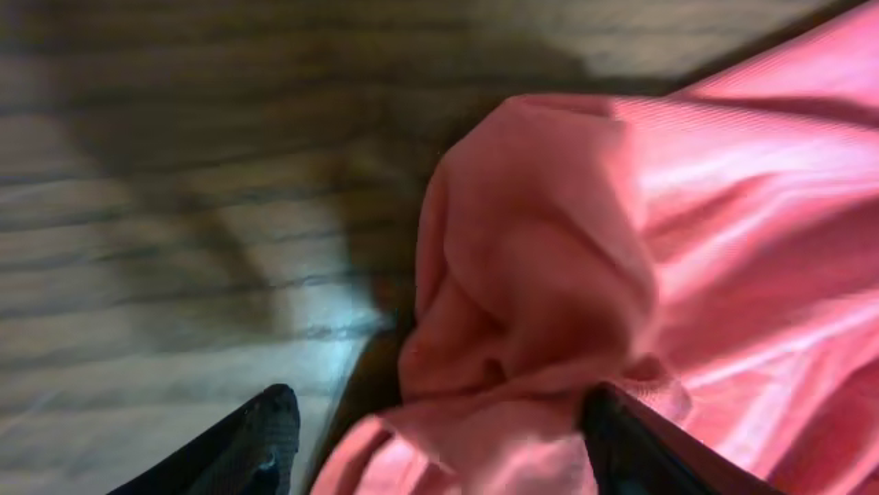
### Q: in the gripper frame, how should the end effector translate to align with the garment seen at (x=550, y=277) (centimeters)?
2.4 to the right, 2.4 up

### How far is the garment seen at (x=550, y=277) in front of your fingers, counting only the gripper's forward direction (centimeters)? Just the number.
1.4

